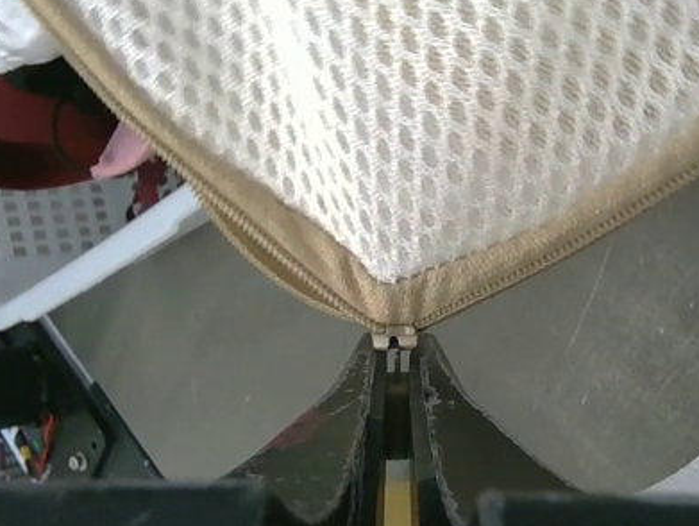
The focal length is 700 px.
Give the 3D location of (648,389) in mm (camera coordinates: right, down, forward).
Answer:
(129, 54, 291)

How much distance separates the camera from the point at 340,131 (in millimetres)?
118

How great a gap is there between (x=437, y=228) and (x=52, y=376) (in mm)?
524

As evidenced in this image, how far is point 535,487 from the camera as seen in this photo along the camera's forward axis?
72mm

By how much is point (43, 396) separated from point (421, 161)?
531 mm

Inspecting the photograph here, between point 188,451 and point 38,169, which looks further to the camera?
point 188,451

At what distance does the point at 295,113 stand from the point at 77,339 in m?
0.50

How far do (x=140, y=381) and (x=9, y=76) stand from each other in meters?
0.22

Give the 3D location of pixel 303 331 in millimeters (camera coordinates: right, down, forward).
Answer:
(-26, 40, 416)

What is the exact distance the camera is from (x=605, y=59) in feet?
0.36

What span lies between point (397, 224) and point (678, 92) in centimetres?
5.2

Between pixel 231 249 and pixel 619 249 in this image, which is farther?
pixel 231 249

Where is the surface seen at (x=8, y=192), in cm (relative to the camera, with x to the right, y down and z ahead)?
(-22.0, -4.6, 47.4)

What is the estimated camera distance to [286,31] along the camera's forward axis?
0.378 ft

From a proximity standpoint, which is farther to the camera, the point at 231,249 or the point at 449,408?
the point at 231,249

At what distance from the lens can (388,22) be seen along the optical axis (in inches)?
4.43

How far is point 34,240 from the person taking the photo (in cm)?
47.5

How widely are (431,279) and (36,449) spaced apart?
56.1cm

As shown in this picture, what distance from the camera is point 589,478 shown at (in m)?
0.31

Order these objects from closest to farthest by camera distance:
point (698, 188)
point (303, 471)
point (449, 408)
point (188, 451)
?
point (303, 471), point (449, 408), point (698, 188), point (188, 451)

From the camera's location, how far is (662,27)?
0.11 metres

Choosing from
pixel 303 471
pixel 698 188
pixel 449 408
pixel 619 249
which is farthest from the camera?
pixel 619 249

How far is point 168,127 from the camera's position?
0.12 m
